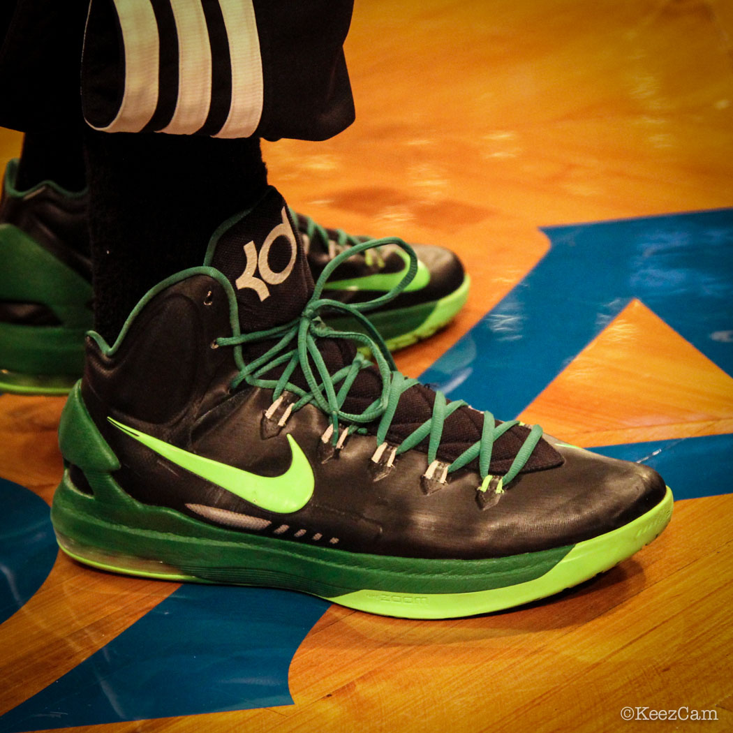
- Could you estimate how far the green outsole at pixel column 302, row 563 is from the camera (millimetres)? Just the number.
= 692
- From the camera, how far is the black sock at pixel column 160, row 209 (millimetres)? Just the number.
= 661
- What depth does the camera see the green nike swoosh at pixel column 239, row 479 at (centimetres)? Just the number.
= 69
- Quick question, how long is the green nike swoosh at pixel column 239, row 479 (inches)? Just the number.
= 5
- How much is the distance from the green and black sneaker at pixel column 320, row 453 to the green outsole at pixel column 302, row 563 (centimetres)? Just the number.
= 6
